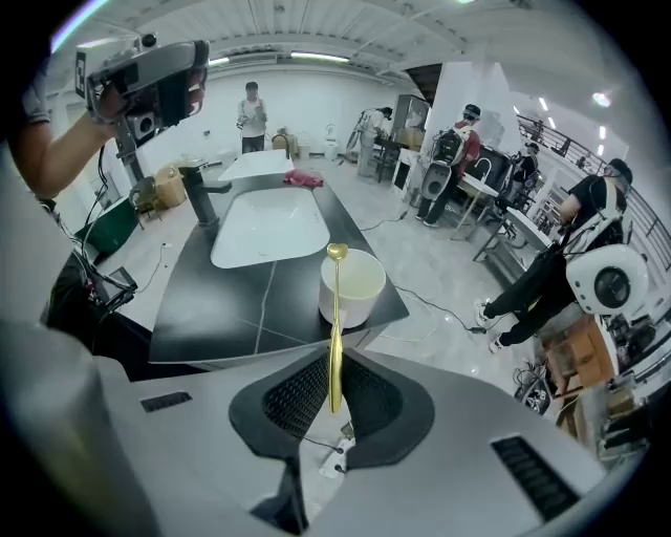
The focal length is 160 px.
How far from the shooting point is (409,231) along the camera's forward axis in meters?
1.887

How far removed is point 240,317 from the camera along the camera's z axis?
0.232 meters

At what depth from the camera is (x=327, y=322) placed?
245 millimetres

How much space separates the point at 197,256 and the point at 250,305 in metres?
0.214

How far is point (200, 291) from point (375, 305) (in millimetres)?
336

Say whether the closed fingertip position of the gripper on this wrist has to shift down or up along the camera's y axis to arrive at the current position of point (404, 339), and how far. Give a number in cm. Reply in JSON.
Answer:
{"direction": "down", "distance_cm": 43.6}

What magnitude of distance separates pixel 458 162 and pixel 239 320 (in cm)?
227.2

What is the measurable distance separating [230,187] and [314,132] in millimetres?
4802

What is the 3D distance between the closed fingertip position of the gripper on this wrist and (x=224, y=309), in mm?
227

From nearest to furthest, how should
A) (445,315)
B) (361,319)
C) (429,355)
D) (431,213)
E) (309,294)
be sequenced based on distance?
(361,319) → (309,294) → (429,355) → (445,315) → (431,213)

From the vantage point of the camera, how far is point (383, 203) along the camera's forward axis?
2312 millimetres

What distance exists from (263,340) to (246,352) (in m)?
0.031

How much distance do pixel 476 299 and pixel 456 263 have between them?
490mm

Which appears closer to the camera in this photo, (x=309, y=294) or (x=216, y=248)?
(x=309, y=294)

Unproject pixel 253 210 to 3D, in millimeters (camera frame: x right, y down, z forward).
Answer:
(-303, -217, 516)

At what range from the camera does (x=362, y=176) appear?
3078mm

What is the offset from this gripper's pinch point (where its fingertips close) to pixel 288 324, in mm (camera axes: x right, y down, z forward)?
(-68, 33, 129)

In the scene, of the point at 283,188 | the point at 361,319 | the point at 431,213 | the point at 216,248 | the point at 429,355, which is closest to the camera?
the point at 361,319

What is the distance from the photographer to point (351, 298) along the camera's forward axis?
0.551ft

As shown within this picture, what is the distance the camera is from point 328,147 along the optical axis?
3.715 meters

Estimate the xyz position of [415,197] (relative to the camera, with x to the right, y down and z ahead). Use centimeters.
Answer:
(131.2, -119.8, 232.6)

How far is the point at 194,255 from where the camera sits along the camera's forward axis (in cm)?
30.6

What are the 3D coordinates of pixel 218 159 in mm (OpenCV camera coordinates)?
(-3296, -3080, 3274)

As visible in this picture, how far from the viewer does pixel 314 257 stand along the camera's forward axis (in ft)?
1.093

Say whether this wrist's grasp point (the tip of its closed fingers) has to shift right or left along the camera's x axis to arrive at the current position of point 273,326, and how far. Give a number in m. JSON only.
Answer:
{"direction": "left", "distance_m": 0.092}

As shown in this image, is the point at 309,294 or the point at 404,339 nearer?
the point at 309,294

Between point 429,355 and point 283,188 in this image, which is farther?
point 429,355
